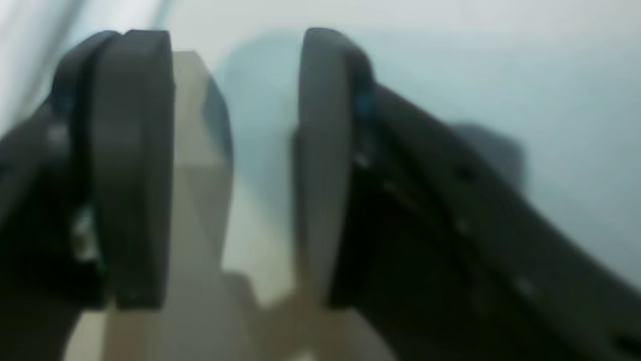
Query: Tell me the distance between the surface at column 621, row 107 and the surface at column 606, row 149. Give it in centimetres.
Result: 0.7 centimetres
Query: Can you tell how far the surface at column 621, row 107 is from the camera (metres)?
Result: 0.103 metres
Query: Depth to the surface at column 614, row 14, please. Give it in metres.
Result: 0.100 metres
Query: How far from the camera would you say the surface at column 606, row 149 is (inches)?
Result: 4.1 inches
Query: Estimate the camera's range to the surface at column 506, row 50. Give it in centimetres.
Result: 10.5 centimetres
